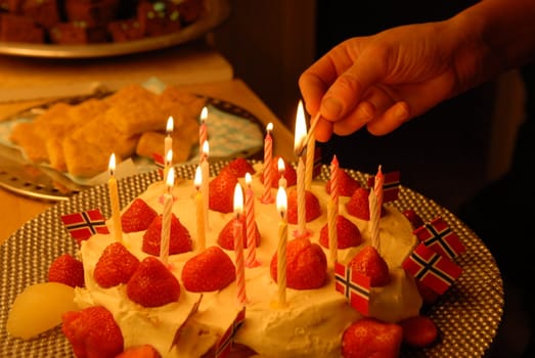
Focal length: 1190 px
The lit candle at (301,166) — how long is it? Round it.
Roughly 8 cm

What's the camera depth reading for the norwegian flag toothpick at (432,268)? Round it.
Roughly 67 cm

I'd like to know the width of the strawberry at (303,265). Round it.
Roughly 3 cm

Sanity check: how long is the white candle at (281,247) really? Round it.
Roughly 6 cm

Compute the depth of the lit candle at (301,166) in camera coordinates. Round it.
Roughly 67 cm

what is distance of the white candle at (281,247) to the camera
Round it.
Roughly 62 cm

